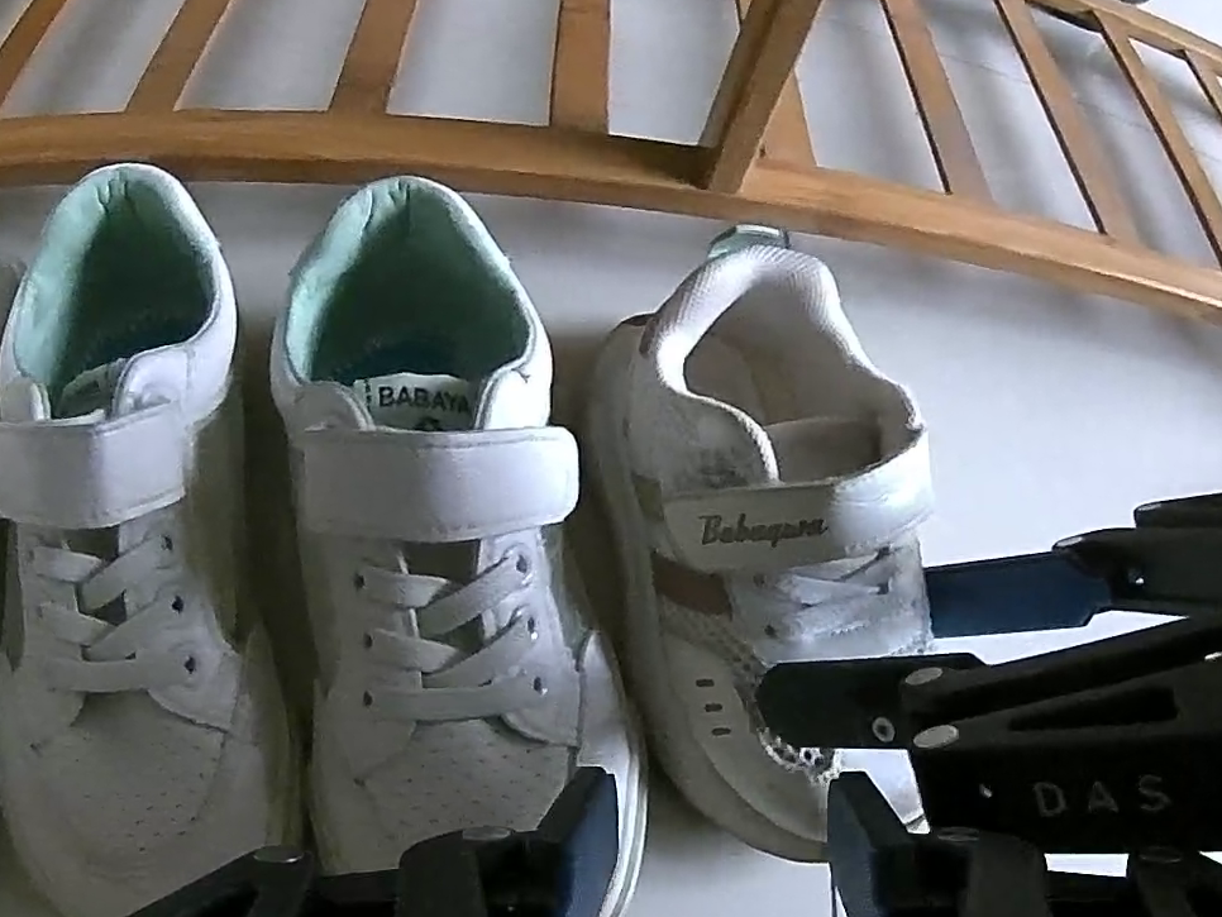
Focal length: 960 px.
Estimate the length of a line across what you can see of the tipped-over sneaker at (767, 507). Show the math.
True span ~ 15.7 cm
Edges: (723, 235), (823, 848)
Apparent span = sqrt((823 - 723)**2 + (848 - 235)**2) = 621 px
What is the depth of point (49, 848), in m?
0.177
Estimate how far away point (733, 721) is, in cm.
22.9
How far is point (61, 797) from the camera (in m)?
0.178
